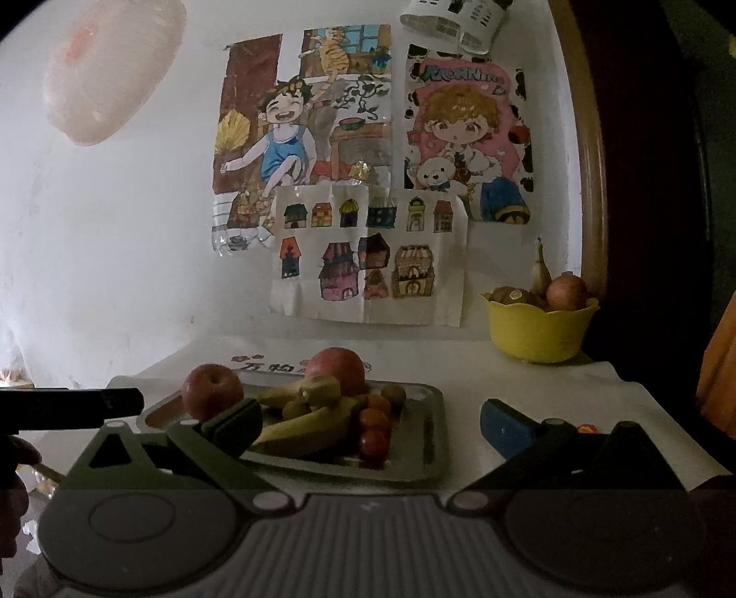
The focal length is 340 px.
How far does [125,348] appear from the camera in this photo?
2.353ft

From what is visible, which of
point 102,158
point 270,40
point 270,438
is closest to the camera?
point 270,438

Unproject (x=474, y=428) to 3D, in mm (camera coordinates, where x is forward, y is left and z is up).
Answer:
(321, -106, -109)

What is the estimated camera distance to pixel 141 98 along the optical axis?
0.589 m

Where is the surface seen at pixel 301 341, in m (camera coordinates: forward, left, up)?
(0.648, 0.132, -0.040)

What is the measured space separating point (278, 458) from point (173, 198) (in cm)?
66.3

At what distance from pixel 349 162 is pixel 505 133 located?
32.3 centimetres

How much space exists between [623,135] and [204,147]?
33.46 inches

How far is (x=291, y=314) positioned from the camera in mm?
650

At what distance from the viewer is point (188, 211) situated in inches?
25.32

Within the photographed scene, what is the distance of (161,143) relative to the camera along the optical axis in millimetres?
616

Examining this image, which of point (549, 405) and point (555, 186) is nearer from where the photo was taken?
point (549, 405)

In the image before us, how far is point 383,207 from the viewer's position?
61.6 cm

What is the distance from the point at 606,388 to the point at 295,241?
591mm

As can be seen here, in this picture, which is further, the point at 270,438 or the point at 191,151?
the point at 191,151

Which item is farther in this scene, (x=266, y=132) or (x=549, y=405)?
(x=266, y=132)

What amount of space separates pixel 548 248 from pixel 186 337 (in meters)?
0.808

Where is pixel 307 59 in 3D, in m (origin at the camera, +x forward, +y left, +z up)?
(0.564, 0.134, 0.562)

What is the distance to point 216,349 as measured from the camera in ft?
1.912

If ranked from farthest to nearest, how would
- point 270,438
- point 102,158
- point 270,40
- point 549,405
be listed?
point 102,158 → point 270,40 → point 549,405 → point 270,438

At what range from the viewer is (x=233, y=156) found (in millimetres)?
613

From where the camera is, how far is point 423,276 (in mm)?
634

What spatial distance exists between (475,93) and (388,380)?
0.590 meters
